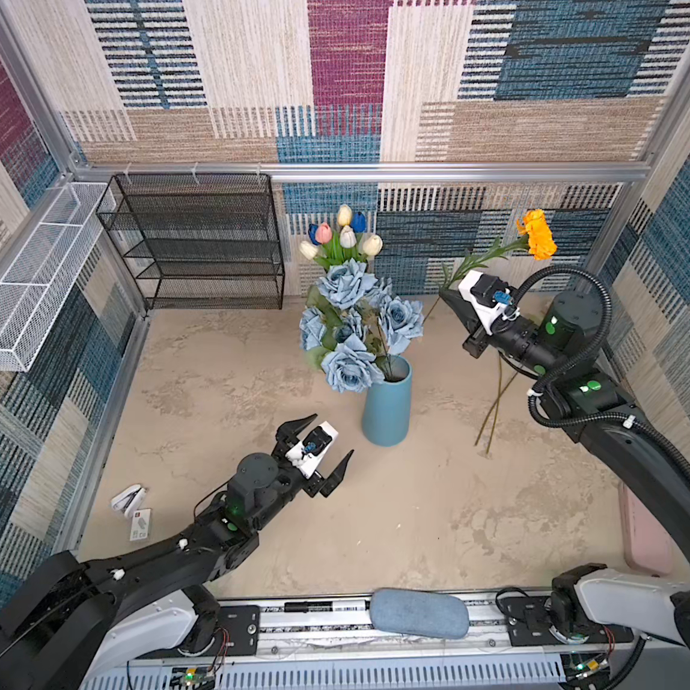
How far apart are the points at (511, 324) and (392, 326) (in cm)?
17.7
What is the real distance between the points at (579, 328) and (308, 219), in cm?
72.9
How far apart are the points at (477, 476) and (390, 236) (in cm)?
60.1
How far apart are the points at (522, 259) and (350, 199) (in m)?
0.498
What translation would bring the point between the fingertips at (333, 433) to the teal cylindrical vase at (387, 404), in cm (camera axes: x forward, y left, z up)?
2.6, -9.9, 4.8
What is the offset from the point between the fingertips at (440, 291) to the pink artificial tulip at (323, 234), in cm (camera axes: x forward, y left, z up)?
23.3, 19.0, 14.3
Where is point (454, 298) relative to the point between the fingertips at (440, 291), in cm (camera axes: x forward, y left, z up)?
-3.0, -1.4, -1.3
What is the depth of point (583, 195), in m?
1.066
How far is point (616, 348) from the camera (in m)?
1.131
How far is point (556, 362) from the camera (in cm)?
59.2
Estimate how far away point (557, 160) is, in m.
0.991
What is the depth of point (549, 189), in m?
1.052
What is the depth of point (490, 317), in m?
0.631
